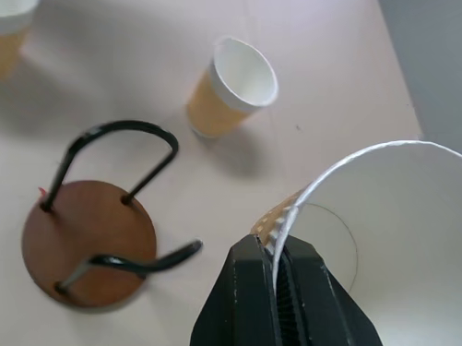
Q1. Width of the cup seen at [253, 83] please.
A1. 2.5 inches

Q2. The cup seen at [253, 83] length?
A2. 3.9 inches

Q3. Would you say the holder or the cup seen at [253, 83] is farther from the camera?
A3. the cup

